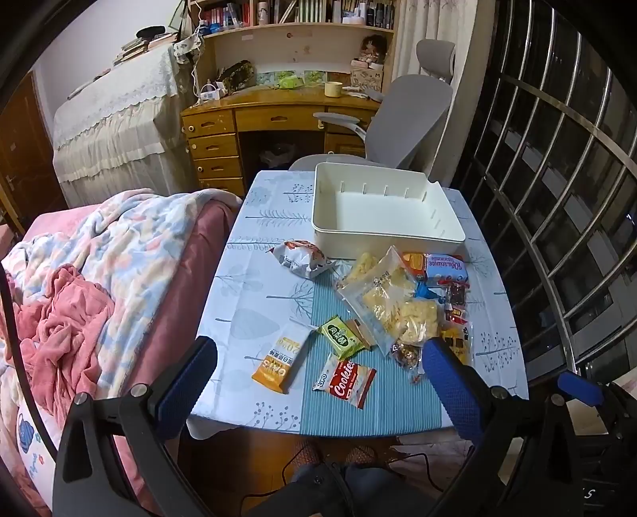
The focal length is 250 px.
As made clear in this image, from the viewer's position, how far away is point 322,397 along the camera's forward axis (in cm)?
34.5

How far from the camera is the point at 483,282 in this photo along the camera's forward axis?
1.580 feet

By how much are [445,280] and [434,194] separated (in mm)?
259

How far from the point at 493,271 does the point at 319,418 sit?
1.713ft

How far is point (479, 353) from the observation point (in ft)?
1.256

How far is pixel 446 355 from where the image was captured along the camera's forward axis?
93 mm

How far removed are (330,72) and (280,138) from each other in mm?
633

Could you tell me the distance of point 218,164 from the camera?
1349 millimetres

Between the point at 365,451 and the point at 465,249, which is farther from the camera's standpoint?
the point at 365,451

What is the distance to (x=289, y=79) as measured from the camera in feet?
3.810

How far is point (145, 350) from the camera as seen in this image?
495 mm

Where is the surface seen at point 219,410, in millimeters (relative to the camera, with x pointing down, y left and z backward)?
(223, 155, -321)

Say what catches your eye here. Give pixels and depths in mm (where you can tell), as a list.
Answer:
- blue biscuit box (442,267): 449 mm
- clear cracker bag (392,294)

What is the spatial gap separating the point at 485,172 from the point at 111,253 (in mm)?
1376

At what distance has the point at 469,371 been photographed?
3.09 inches

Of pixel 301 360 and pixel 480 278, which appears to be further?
pixel 480 278

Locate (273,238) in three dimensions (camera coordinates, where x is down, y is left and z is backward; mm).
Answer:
(-70, 96, -538)

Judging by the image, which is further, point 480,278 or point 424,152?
point 424,152
